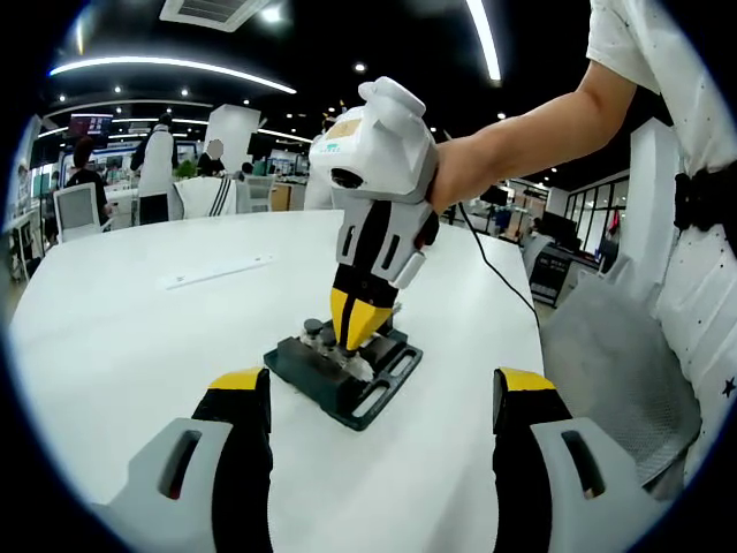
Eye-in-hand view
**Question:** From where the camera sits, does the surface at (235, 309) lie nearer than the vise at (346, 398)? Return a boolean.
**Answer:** False

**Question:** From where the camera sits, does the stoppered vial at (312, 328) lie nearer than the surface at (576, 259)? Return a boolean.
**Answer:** True

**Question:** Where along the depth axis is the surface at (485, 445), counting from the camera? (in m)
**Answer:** The depth is 0.172m.

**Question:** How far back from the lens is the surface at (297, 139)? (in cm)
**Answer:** Somewhere near 569.0cm.

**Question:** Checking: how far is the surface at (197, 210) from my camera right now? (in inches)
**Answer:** I'd estimate 32.5in.

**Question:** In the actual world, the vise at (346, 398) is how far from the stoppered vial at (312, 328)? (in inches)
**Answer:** Around 2.8in.

